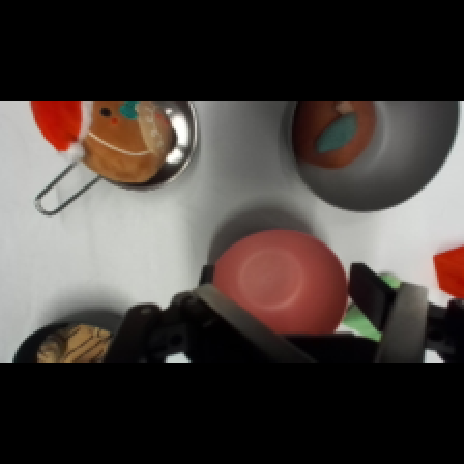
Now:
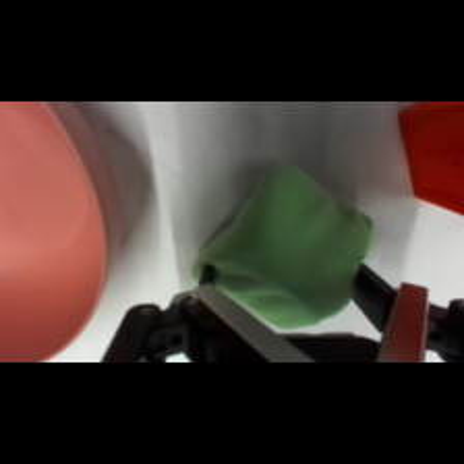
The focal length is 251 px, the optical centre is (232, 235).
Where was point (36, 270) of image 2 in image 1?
[271, 312]
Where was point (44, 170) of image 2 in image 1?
[286, 271]
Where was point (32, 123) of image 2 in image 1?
[288, 254]
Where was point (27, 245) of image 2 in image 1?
[268, 301]
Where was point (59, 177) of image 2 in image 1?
[291, 274]
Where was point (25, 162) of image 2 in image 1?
[280, 268]
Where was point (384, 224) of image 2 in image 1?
hidden
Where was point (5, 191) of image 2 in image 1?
[267, 279]
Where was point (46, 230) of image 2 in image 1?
[279, 295]
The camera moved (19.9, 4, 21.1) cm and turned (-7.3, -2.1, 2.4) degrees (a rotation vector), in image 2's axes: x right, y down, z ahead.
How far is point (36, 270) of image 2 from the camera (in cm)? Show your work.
In image 1: (271, 312)
Lens distortion: small
Without the rotation = (271, 312) rotated by (7.3, 2.1, -2.4) degrees = (282, 277)
Parallax in x = 282 - 36 = 246 px
Pixels from centre = 282 - 232 = 50 px
Depth = (focal length × move right - pixels from centre × move ahead) / parallax = (251 × 19.9 - 50 × 21.1) / 246 = (4994.9 - 1055) / 246 = 3939.9 / 246 = 16.0 cm
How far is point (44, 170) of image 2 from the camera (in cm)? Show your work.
In image 1: (286, 271)
Lens distortion: small
Without the rotation = (286, 271) rotated by (7.3, 2.1, -2.4) degrees = (296, 236)
Parallax in x = 296 - 44 = 252 px
Pixels from centre = 296 - 232 = 64 px
Depth = (focal length × move right - pixels from centre × move ahead) / parallax = (251 × 19.9 - 64 × 21.1) / 252 = (4994.9 - 1350.4) / 252 = 3644.5 / 252 = 14.5 cm
